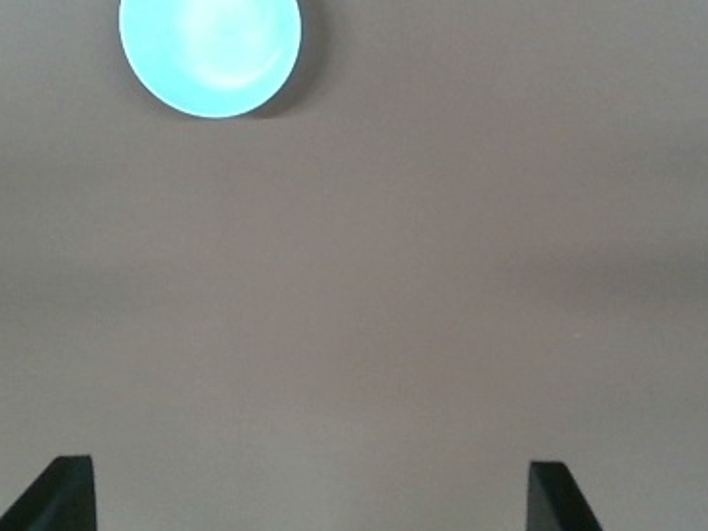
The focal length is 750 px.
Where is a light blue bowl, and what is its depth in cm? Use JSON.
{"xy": [210, 25], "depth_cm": 52.6}
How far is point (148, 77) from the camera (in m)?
0.505
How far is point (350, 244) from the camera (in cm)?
56.9
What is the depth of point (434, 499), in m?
0.632
